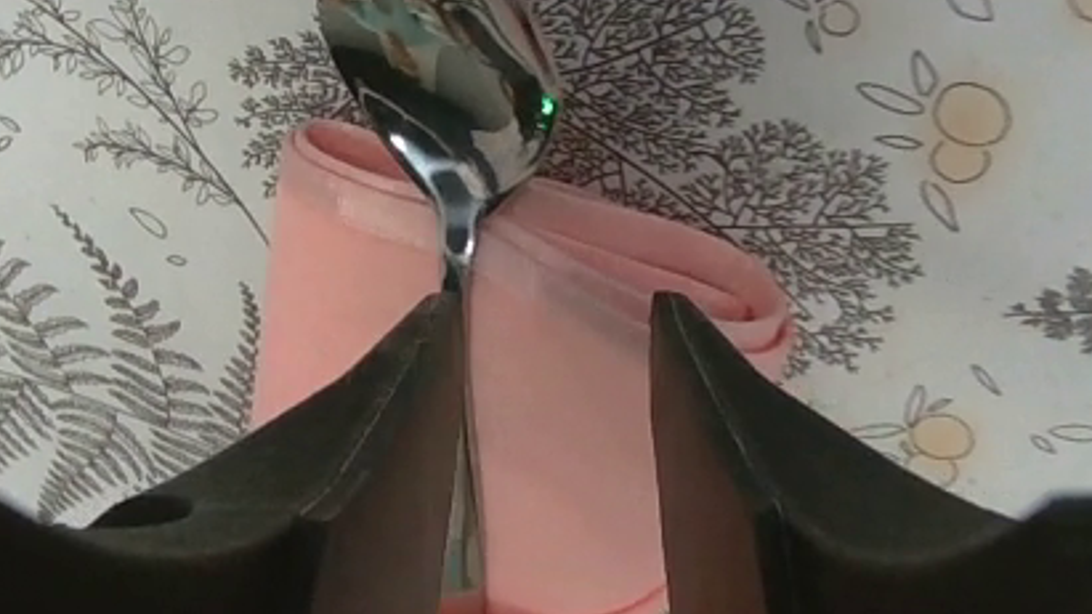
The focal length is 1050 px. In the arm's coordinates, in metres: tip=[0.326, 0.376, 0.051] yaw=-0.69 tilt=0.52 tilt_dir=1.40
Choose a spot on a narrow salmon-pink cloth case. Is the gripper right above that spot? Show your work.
Narrow salmon-pink cloth case: pixel (572, 267)
Going straight down, the gripper lands at: (588, 258)
Error right in the picture: about -0.002 m
Error up in the picture: about -0.002 m
Picture right, in the arm's axes = (cos(yaw), sin(yaw)) = (cos(-0.69), sin(-0.69)) = (0.771, -0.637)
Picture up, in the arm's axes = (-sin(yaw), cos(yaw)) = (0.637, 0.771)
Move = error right * picture right + error up * picture up = -0.002 * (0.771, -0.637) + (-0.002) * (0.637, 0.771) = (-0.003, 0.000) m
Target = tip + move = (0.326, 0.376) + (-0.003, 0.000) = (0.323, 0.376) m
Distance to move = sqrt((-0.003)^2 + 0.000^2) = 0.003 m
Lined up (within 0.02 m)? 0.003 < 0.02, so yes
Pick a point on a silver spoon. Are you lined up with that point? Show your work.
Silver spoon: pixel (437, 46)
Going straight down, the gripper lands at: (588, 258)
Error right in the picture: about -0.017 m
Error up in the picture: about 0.038 m
Picture right, in the arm's axes = (cos(yaw), sin(yaw)) = (cos(-0.69), sin(-0.69)) = (0.771, -0.637)
Picture up, in the arm's axes = (-sin(yaw), cos(yaw)) = (0.637, 0.771)
Move = error right * picture right + error up * picture up = -0.017 * (0.771, -0.637) + 0.038 * (0.637, 0.771) = (0.011, 0.040) m
Target = tip + move = (0.326, 0.376) + (0.011, 0.040) = (0.337, 0.416) m
Distance to move = sqrt(0.011^2 + 0.040^2) = 0.041 m
Lined up (within 0.02 m)? 0.041 >= 0.02, so no
